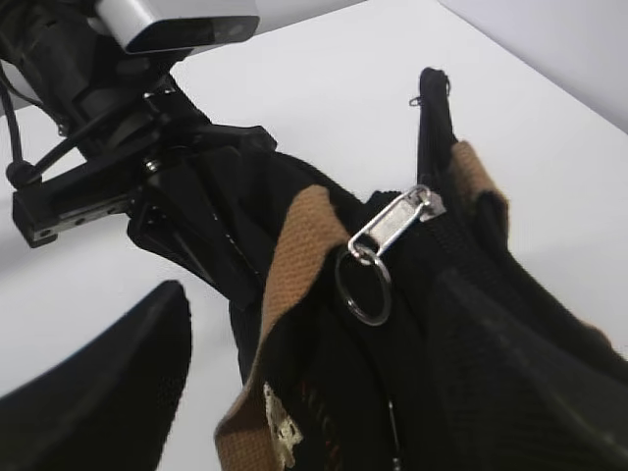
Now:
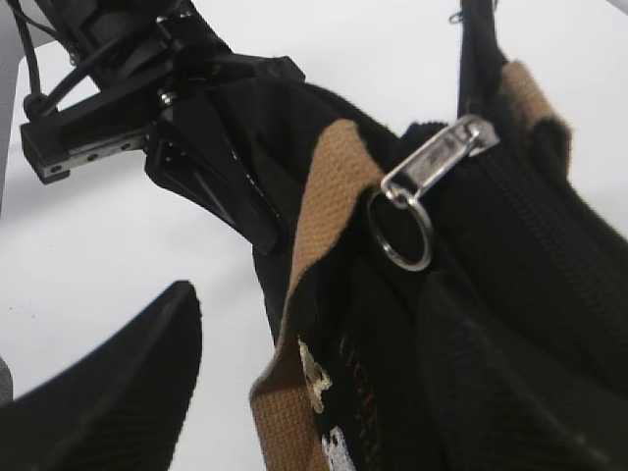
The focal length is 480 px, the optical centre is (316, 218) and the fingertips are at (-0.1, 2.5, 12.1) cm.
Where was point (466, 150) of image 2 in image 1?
[418, 215]
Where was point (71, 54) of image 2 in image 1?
[59, 125]
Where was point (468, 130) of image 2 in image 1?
[420, 198]
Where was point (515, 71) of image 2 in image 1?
[463, 149]
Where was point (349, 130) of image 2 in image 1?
[322, 194]
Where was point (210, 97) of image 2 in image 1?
[192, 164]
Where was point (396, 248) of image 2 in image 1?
[359, 304]
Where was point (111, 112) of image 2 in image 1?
[99, 179]
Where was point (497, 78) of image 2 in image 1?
[448, 155]
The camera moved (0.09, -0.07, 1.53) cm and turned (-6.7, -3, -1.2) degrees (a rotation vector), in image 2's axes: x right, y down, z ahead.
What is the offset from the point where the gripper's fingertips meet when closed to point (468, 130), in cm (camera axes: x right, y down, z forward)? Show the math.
In image 1: (420, 198)
Lens distortion: small, but the parallax is too slight for a reliable depth
Estimated depth: about 11.7 cm
Right of the camera = (x - centre x) * depth / focal length = (468 - 316) * 11.7 / 480 = 3.7 cm
Down from the camera = (y - centre y) * depth / focal length = (130 - 218) * 11.7 / 480 = -2.1 cm
Offset = (right, down, depth) - fingertips = (3.7, -2.1, 11.7) - (-0.1, 2.5, 12.1) = (3.8, -4.6, -0.4) cm
Between the fingers? no
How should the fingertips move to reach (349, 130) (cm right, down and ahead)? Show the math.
In image 1: (322, 194)
Lens distortion: small
Without the rotation = (322, 194) rotated by (6.7, 3, 1.2) degrees = (349, 137)
Shift in y = 137 - 130 = 7 px, too small to triangulate
Estimated depth: about 13.0 cm
Right of the camera = (x - centre x) * depth / focal length = (349 - 316) * 13.0 / 480 = 0.9 cm
Down from the camera = (y - centre y) * depth / focal length = (130 - 218) * 13.0 / 480 = -2.4 cm
Offset = (right, down, depth) - fingertips = (0.9, -2.4, 13.0) - (-0.1, 2.5, 12.1) = (1.0, -4.9, 0.9) cm
Between the fingers? no
